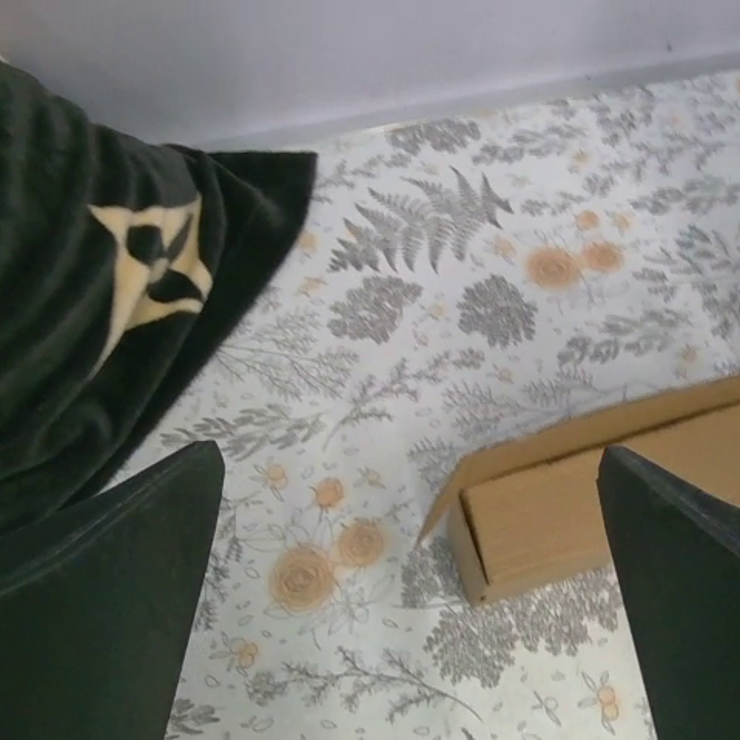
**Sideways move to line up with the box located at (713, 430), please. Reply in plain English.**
Laterally, the box located at (713, 430) lies away from the gripper tips by 15.1 centimetres right.

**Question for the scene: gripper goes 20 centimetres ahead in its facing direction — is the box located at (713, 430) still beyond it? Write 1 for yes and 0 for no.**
0

